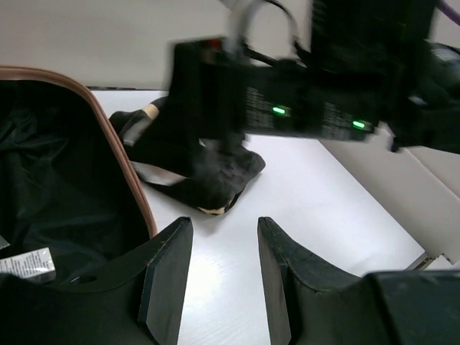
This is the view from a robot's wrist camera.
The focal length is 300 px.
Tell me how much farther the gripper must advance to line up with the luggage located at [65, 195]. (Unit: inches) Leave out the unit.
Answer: 8.1
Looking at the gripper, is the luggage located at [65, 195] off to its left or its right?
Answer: left
